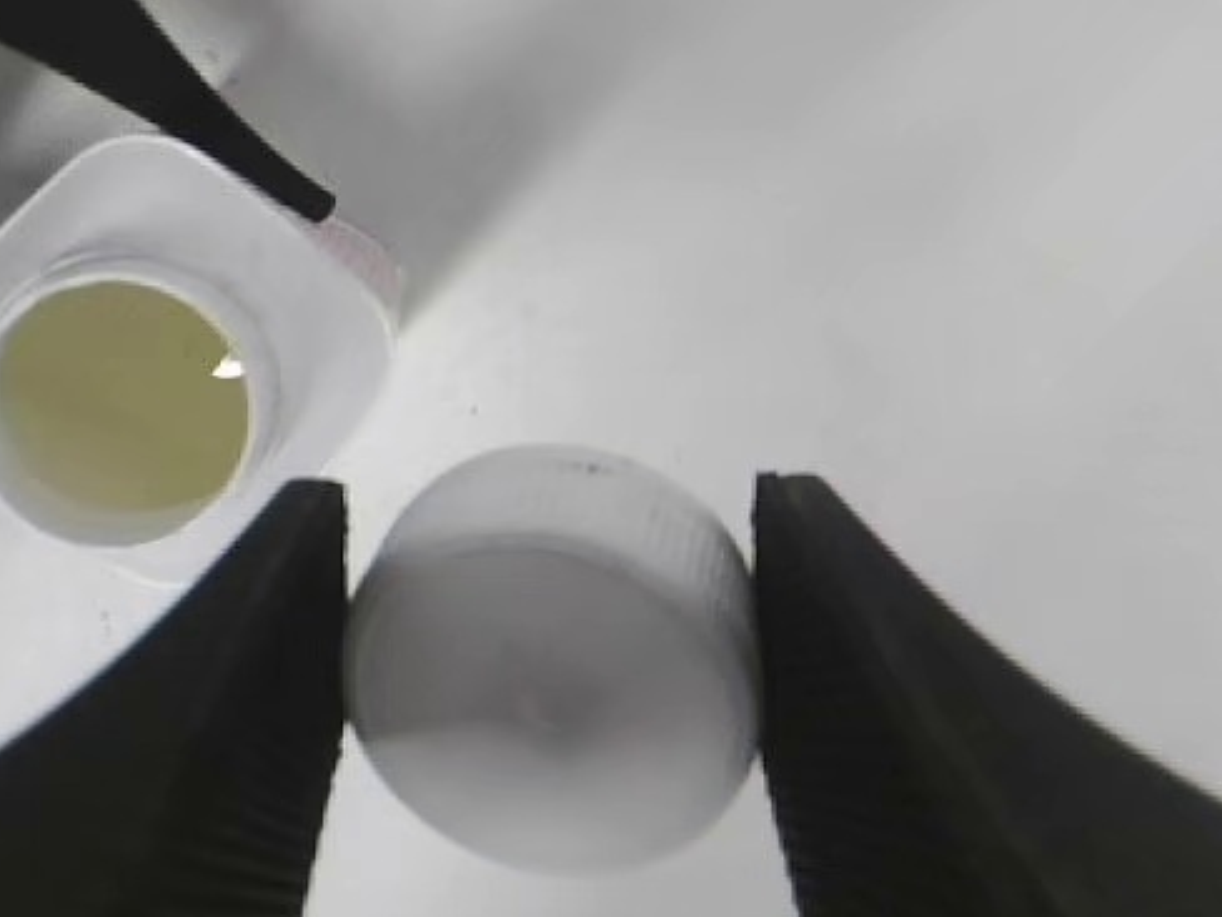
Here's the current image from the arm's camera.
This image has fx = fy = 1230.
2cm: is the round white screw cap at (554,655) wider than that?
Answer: Yes
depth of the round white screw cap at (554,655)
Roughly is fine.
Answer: Roughly 4in
